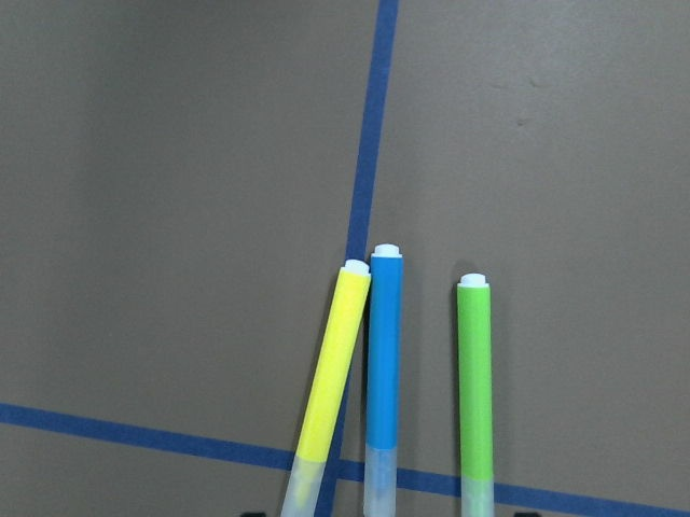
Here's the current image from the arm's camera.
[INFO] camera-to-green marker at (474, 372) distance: 23 centimeters
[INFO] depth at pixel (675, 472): 24 centimeters
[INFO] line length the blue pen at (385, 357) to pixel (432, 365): 3 centimeters
